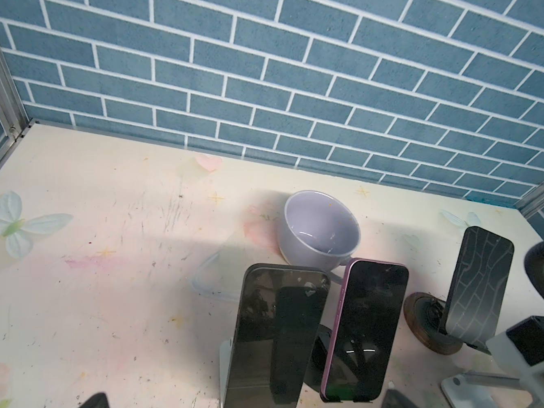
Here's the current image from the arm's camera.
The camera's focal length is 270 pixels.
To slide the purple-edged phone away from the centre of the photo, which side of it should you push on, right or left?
Left.

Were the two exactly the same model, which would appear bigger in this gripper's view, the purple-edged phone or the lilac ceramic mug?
The purple-edged phone.

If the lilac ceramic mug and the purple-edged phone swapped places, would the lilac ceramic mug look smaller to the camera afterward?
No.

